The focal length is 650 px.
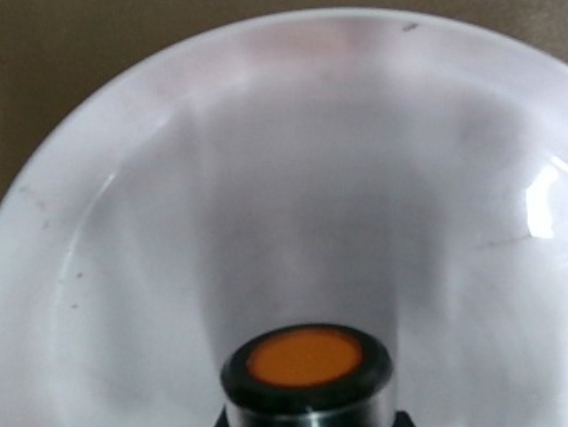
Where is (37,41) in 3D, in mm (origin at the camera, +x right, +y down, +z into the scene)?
(-58, -41, 162)

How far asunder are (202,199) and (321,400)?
5.9cm

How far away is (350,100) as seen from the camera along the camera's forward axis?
0.473ft

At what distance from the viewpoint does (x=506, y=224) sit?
0.15 metres

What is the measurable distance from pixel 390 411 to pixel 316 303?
36 mm

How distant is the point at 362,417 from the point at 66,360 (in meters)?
0.09

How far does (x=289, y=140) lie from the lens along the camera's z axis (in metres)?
0.15

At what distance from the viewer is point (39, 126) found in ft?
0.55

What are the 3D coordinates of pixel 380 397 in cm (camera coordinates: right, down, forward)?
(1.9, 3.6, 12.7)

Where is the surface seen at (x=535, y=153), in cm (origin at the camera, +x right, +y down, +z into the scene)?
(5.6, -1.3, 13.9)

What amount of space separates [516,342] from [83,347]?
10.9 centimetres

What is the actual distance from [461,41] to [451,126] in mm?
21

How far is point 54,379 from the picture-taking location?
0.574ft

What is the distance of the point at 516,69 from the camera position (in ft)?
0.42

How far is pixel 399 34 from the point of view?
0.13 meters

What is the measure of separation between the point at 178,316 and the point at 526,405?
0.09m

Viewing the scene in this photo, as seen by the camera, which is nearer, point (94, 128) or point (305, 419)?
point (305, 419)

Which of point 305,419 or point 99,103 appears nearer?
point 305,419

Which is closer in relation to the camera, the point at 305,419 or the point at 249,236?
the point at 305,419

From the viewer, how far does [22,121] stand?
0.550 feet

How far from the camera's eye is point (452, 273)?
152 mm
